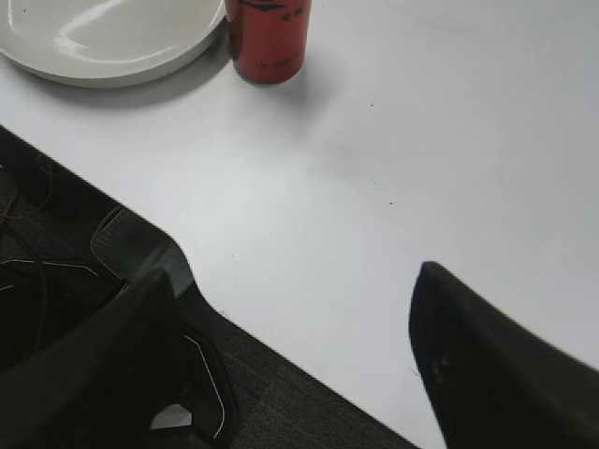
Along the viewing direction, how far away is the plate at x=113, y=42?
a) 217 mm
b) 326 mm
b

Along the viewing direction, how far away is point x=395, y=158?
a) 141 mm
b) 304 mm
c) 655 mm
b

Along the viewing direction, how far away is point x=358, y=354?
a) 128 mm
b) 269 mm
b

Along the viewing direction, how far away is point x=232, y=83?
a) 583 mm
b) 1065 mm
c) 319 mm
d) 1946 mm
c

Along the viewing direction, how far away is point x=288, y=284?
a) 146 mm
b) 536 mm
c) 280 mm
c

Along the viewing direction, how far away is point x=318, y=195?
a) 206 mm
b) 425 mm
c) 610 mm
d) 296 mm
d

